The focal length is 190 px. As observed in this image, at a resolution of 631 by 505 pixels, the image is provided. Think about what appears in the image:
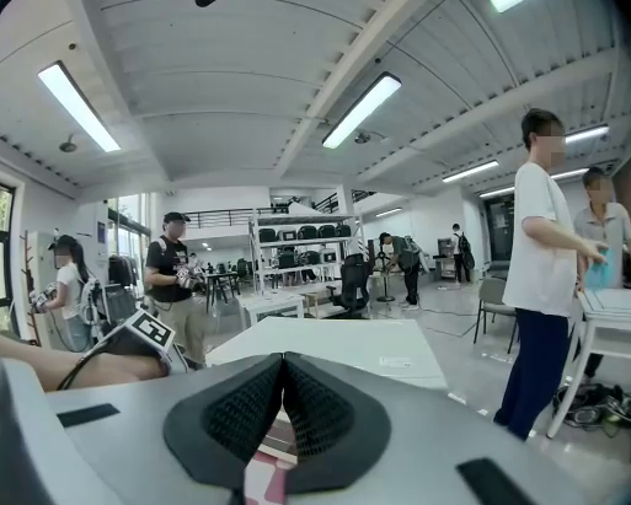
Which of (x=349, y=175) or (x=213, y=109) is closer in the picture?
(x=213, y=109)

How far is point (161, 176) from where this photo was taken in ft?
6.942

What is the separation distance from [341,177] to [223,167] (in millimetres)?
2419

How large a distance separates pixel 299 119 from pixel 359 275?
221.4 centimetres

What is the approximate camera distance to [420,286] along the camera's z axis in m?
4.971

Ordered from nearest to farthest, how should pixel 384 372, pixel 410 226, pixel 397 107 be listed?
1. pixel 384 372
2. pixel 397 107
3. pixel 410 226

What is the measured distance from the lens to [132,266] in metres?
3.271

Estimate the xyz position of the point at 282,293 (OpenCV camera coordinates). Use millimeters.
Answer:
(-397, 495, 2172)

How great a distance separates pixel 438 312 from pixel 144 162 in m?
5.360

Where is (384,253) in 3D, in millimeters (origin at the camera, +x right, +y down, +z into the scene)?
(1502, 22, 3979)

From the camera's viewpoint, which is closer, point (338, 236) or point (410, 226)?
point (338, 236)

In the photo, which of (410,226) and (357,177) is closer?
(357,177)

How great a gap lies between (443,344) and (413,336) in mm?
2293

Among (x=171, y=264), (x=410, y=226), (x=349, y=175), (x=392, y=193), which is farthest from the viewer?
(x=410, y=226)

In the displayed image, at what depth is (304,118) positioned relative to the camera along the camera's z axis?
183.9 cm

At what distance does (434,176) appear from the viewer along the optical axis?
14.121 ft

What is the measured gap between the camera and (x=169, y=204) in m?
4.886

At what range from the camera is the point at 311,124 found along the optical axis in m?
1.917

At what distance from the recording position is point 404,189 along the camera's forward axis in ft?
15.530

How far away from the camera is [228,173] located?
2839 mm

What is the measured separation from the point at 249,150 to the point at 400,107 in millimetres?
2173

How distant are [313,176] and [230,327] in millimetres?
3342

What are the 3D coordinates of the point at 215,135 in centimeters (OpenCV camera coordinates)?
(-123.6, -154.4, 194.8)
